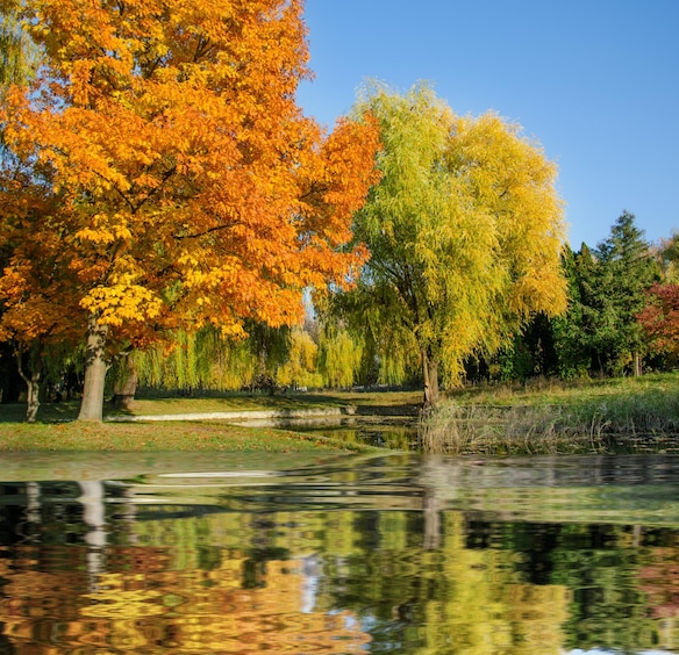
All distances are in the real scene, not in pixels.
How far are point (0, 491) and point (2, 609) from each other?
19.4 feet

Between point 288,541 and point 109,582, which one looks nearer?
point 109,582

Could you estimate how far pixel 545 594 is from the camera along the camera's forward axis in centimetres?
426

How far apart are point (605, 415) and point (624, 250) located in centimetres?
2665

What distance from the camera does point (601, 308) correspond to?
45.2 meters

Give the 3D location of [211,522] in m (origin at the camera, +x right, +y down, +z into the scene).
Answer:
(-1.03, 1.56, 6.86)

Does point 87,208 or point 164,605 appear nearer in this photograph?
point 164,605

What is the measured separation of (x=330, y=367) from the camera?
51.3m

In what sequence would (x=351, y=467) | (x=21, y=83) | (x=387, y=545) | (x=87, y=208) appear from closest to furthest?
(x=387, y=545)
(x=351, y=467)
(x=87, y=208)
(x=21, y=83)

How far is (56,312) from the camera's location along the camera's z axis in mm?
19136

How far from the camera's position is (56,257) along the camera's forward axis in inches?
836

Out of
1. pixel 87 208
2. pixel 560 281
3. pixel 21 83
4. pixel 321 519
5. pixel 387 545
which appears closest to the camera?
pixel 387 545

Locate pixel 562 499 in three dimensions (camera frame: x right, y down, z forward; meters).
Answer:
(2.16, 1.68, 8.38)

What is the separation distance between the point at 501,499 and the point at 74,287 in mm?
14721

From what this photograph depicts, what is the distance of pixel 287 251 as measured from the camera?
18.3m

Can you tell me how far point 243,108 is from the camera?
18029 millimetres

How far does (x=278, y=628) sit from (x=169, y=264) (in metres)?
15.3

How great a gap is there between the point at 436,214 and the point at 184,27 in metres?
13.9

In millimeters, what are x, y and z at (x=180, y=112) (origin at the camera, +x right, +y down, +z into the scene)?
(-2982, -4052, 16143)

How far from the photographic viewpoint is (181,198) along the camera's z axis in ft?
60.7

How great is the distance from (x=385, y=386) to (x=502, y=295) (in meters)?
25.6

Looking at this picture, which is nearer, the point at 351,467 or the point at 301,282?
the point at 351,467

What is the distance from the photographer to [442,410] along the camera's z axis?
2308 centimetres
